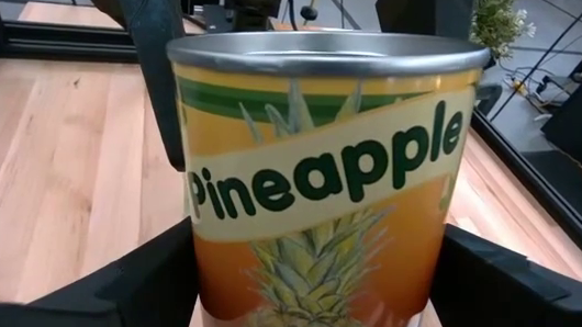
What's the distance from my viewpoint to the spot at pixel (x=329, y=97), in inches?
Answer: The camera is 2.3 in from the spot at pixel (x=329, y=97).
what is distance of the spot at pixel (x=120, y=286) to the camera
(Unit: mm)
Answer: It's roughly 62 mm from the lens.
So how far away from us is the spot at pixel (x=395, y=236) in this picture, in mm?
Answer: Roughly 71 mm from the viewpoint.
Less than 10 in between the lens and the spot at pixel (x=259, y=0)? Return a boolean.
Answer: false
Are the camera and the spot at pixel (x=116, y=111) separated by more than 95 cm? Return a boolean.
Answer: false
